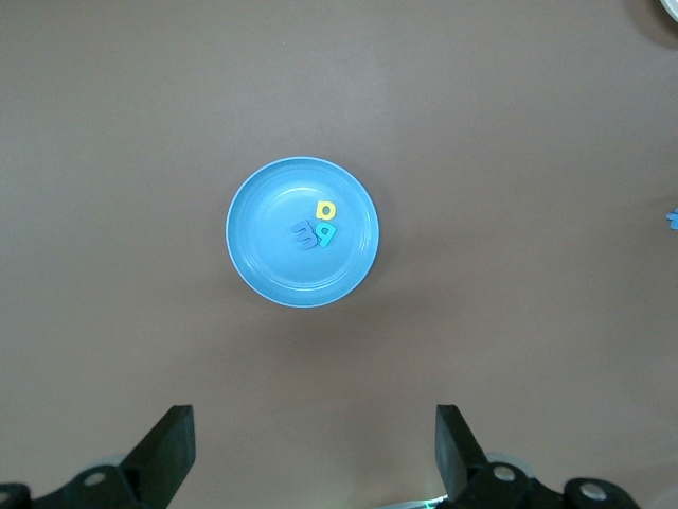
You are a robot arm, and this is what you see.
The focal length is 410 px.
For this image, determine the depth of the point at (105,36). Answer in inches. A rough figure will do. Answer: 19in.
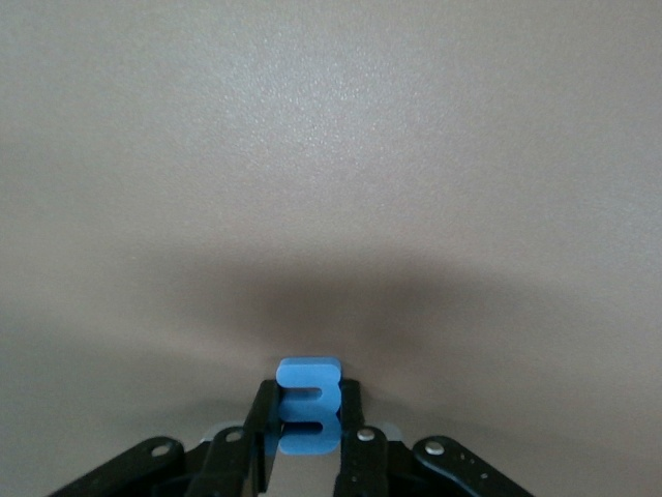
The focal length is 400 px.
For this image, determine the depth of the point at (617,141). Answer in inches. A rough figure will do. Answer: 6in.
